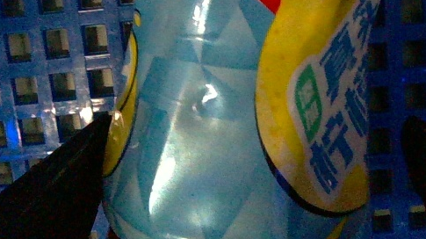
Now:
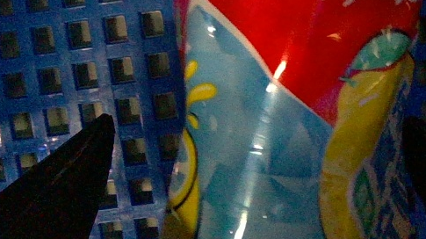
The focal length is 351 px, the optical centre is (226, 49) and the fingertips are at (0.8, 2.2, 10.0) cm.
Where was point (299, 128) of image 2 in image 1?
[236, 13]
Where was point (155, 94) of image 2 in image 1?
[124, 22]
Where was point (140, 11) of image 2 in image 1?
out of view
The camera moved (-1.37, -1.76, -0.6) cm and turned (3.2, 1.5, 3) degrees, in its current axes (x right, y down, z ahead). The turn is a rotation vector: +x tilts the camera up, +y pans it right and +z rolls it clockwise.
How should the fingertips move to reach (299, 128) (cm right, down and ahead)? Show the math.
Same point in image 1: (236, 13)
Lens distortion: small
Without the rotation = (236, 13) rotated by (-3.2, -1.5, -3) degrees = (225, 32)
Parallax in y = 32 − 128 = -96 px
Pixels from centre = 32 − 49 = -17 px
Depth = (focal length × move down − pixels from centre × move ahead) / parallax = (351 × (-1.76) − (-17) × (-0.6)) / (-96) = (-617.76 − 10.2) / (-96) = -627.96 / (-96) = 6.5 cm
Right of the camera = (x − centre x) × depth / focal length = (299 − 226) × 6.5 / 351 = 1.4 cm
Down from the camera = (y − centre y) × depth / focal length = (128 − 49) × 6.5 / 351 = 1.5 cm
Offset = (right, down, depth) − fingertips = (1.4, 1.5, 6.5) − (0.8, 2.2, 10.0) = (0.6, -0.7, -3.5) cm
If I closed now, would that point be between the fingertips? no
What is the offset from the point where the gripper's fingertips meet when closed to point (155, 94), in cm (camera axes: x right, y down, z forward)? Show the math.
Same point in image 1: (124, 22)
Lens distortion: small
Without the rotation = (124, 22) rotated by (-3.2, -1.5, -3) degrees = (113, 47)
Parallax in y = 47 − 94 = -47 px
Pixels from centre = 47 − 49 = -2 px
Depth = (focal length × move down − pixels from centre × move ahead) / parallax = (351 × (-1.76) − (-2) × (-0.6)) / (-47) = (-617.76 − 1.2) / (-47) = -618.96 / (-47) = 13.2 cm
Right of the camera = (x − centre x) × depth / focal length = (155 − 226) × 13.2 / 351 = -2.7 cm
Down from the camera = (y − centre y) × depth / focal length = (94 − 49) × 13.2 / 351 = 1.7 cm
Offset = (right, down, depth) − fingertips = (-2.7, 1.7, 13.2) − (0.8, 2.2, 10.0) = (-3.5, -0.5, 3.2) cm
If I closed now, would that point be between the fingertips? no
